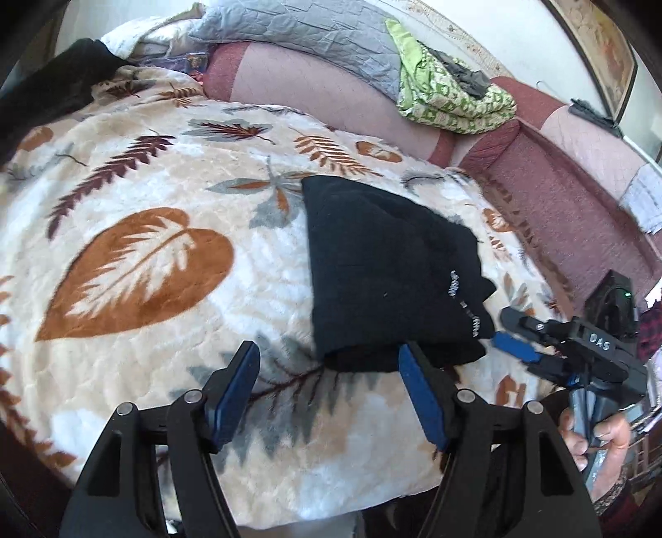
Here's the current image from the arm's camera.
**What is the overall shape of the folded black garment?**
Roughly rectangular

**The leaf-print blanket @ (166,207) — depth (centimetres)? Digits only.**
18.3

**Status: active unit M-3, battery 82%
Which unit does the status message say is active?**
Unit M-3

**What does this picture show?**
A gripper with two dark jaws faces a folded black garment on a leaf-patterned cover, with a sofa behind it and a hand holding another gripper on the right.

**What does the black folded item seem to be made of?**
Fabric

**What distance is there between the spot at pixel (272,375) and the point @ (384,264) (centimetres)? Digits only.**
9.8

